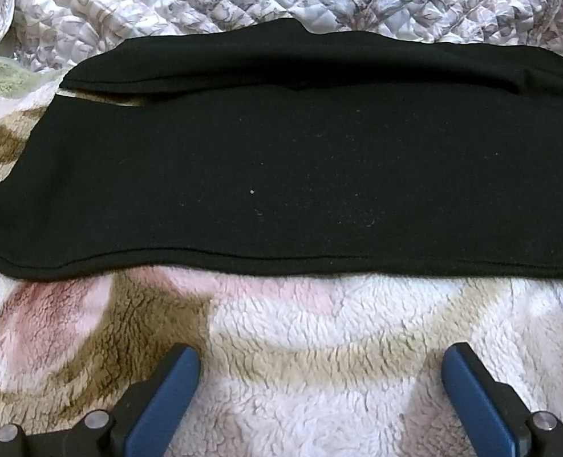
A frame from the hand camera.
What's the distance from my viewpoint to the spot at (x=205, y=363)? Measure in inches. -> Estimated at 4.3 in.
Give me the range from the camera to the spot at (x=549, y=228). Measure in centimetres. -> Estimated at 13.8 cm.
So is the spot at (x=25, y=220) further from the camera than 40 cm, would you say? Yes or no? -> No
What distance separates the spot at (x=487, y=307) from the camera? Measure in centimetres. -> The depth is 11.6 cm.
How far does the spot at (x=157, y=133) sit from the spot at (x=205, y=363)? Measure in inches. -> They're about 6.2 in apart.
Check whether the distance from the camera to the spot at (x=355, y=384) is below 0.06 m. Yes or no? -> No
